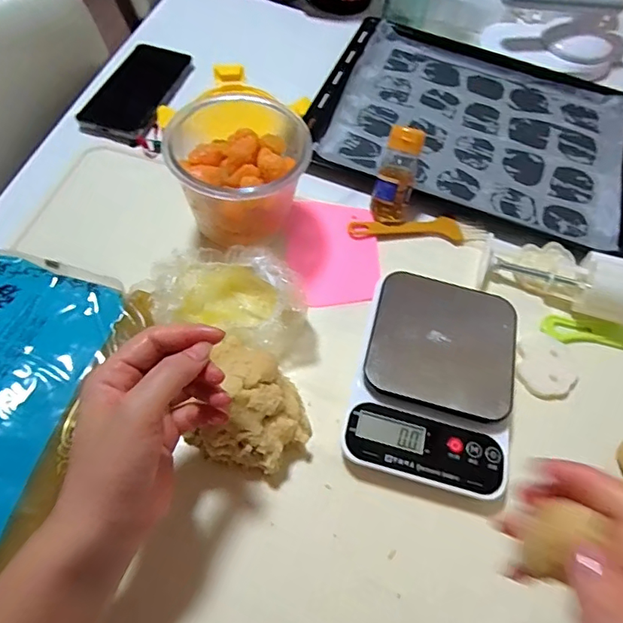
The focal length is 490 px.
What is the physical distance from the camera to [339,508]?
377 millimetres

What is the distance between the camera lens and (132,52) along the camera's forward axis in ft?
2.078

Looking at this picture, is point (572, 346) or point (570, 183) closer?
point (572, 346)

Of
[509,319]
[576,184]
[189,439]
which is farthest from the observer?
[576,184]

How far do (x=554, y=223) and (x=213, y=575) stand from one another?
1.577ft

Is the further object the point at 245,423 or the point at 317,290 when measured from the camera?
the point at 317,290

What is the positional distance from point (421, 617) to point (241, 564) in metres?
0.131

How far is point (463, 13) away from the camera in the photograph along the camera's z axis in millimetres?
720

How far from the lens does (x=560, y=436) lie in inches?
16.63

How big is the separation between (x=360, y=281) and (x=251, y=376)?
6.80 inches

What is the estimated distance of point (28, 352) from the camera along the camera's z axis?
0.366 metres

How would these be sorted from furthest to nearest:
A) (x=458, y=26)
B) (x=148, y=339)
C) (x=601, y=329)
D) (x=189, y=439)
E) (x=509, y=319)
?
(x=458, y=26)
(x=601, y=329)
(x=509, y=319)
(x=189, y=439)
(x=148, y=339)

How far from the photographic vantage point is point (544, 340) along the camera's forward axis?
0.460 metres

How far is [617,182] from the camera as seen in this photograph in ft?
1.845

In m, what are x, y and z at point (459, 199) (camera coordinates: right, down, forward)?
(0.166, -0.127, 0.556)

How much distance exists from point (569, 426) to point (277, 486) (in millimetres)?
257

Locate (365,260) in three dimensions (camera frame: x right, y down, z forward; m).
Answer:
(0.055, -0.052, 0.501)

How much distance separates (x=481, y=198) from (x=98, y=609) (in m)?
0.511

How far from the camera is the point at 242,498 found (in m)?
0.377

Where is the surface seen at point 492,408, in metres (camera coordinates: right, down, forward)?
(0.142, 0.077, 0.389)

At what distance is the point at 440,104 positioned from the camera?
0.639 meters

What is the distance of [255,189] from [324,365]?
0.164 meters

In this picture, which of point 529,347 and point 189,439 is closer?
point 189,439
